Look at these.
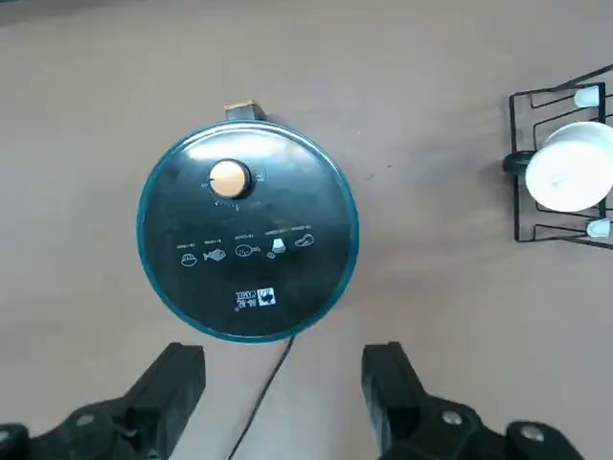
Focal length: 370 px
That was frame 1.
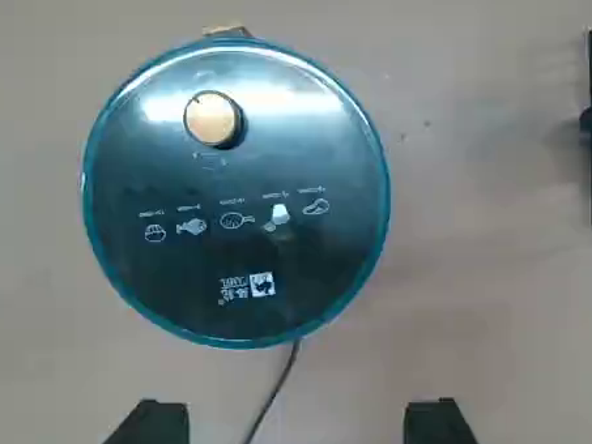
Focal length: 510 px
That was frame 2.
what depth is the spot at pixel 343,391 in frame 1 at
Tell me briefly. I'd say 637mm.
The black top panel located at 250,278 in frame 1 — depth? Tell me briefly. Roughly 347mm from the viewpoint.
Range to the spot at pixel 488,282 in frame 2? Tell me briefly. Depth: 594mm.
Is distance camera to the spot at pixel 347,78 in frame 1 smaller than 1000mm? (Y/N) Y.
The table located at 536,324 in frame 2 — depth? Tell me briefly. 594mm from the camera.
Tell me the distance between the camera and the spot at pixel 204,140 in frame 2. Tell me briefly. 322mm.
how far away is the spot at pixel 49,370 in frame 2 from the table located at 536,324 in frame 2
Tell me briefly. That's roughly 615mm.
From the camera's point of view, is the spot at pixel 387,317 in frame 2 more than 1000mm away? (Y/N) N.
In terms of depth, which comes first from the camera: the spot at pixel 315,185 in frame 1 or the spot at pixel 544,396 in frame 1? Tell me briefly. Pretty sure it's the spot at pixel 315,185 in frame 1.
